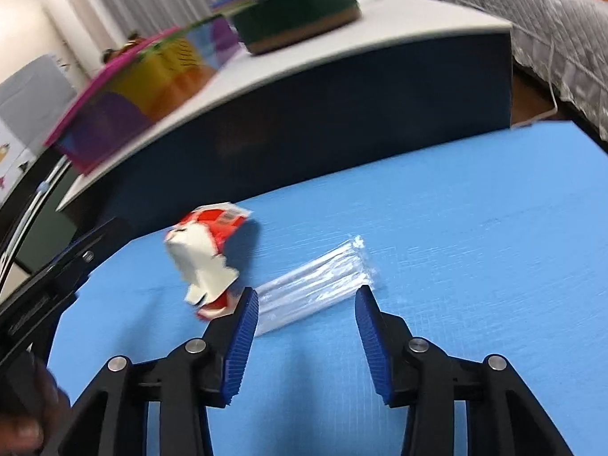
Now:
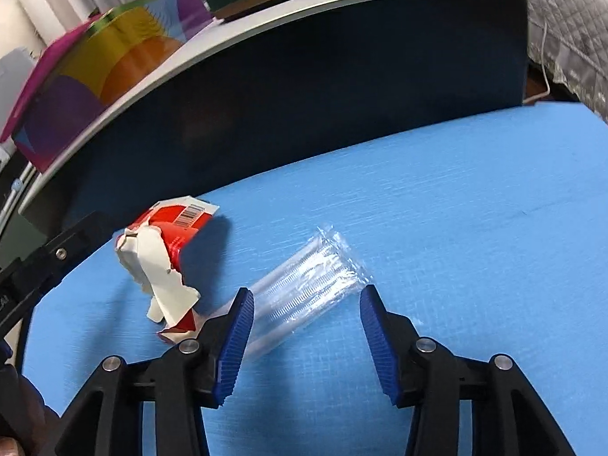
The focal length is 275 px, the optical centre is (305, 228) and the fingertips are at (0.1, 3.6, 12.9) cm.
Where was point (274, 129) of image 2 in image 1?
[299, 150]
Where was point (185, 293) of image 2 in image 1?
[225, 275]
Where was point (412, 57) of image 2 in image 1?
[416, 91]
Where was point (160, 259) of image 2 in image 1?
[207, 247]
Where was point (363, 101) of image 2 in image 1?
[375, 128]
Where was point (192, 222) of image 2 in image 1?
[232, 222]
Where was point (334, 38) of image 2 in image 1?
[349, 78]
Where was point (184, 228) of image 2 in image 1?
[225, 225]
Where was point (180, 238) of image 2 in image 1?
[223, 232]
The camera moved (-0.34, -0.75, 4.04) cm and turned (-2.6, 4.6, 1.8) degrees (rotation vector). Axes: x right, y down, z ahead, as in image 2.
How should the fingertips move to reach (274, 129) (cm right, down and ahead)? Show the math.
In image 1: (299, 150)
Lens distortion: small
With the camera's turn undone = (299, 150) rotated by (2.6, -4.6, -1.8) degrees = (274, 136)
Disparity in y = 136 - 129 = 7 px, too small to triangulate
Depth by eye ≈ 18.3 cm
Right of the camera ≈ -2.2 cm
Down from the camera ≈ -7.0 cm
From the fingertips = (right, down, depth) - fingertips = (-2.2, -7.0, 18.3) - (0.1, 3.6, 12.9) = (-2.3, -10.6, 5.4) cm
Between the fingers? no
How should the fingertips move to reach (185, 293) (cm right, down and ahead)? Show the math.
In image 1: (225, 275)
Lens distortion: too large to triangulate
Depth by eye ≈ 13.1 cm
Right of the camera ≈ -6.3 cm
Down from the camera ≈ 3.4 cm
From the fingertips = (right, down, depth) - fingertips = (-6.3, 3.4, 13.1) - (0.1, 3.6, 12.9) = (-6.4, -0.2, 0.2) cm
Between the fingers? no
